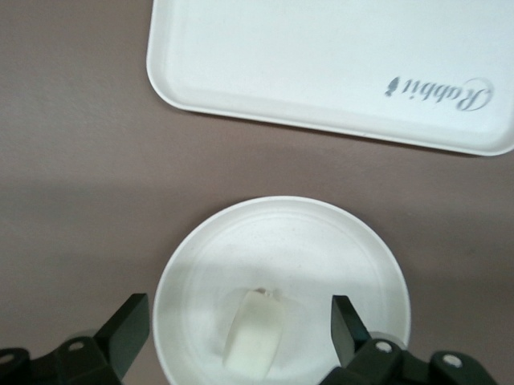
| the small pale bun left/right from fingers (metres) | 0.007 to the right |
| forward gap from the fingertips along the gripper's pointing direction to the plate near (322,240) (metres) | 0.096 |
| fingertip-to-plate lateral offset (metres) | 0.062 to the right |
| the small pale bun offset from the fingertips along pointing direction (metres) | 0.071 |
